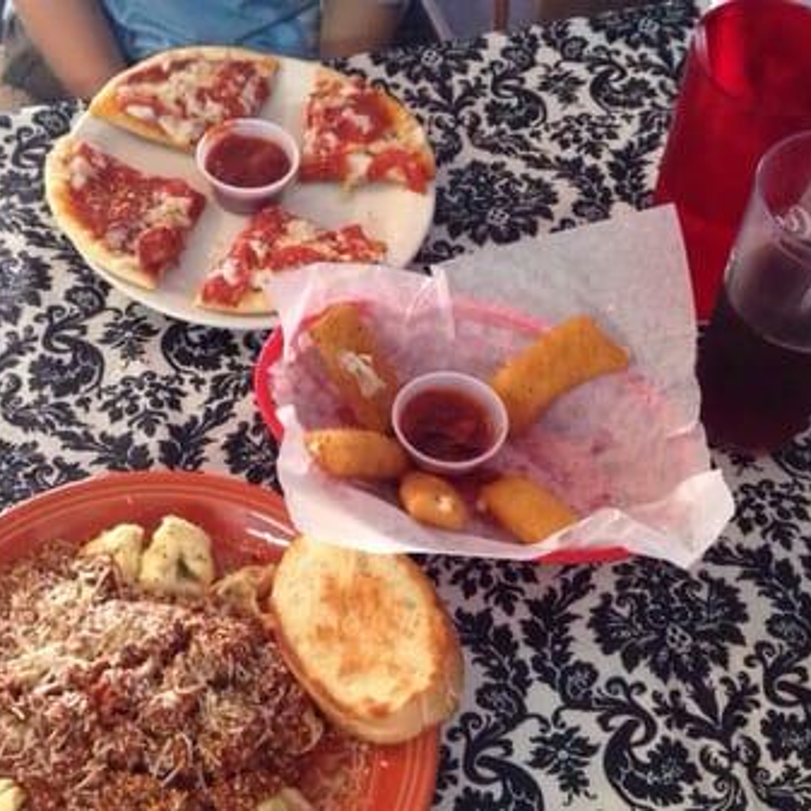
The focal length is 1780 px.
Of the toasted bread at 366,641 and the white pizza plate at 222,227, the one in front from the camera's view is the toasted bread.
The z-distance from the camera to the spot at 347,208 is 109 cm.
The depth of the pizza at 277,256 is 104 cm.
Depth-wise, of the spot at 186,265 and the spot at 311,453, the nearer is the spot at 311,453.
